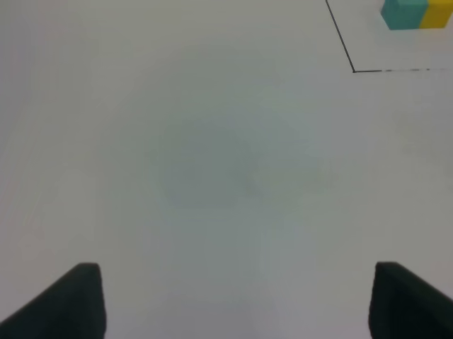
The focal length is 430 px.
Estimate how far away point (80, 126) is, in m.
0.458
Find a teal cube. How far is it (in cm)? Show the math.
Location: (401, 14)
Edges: (381, 14), (424, 14)
Size in the image = 424 − 381 = 43 px
Physical size ≈ 5.5 cm
Depth = focal length × physical size ÷ size in the image = 430 × 5.5 ÷ 43 = 55.0 cm
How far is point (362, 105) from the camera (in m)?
0.494
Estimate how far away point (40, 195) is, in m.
0.405
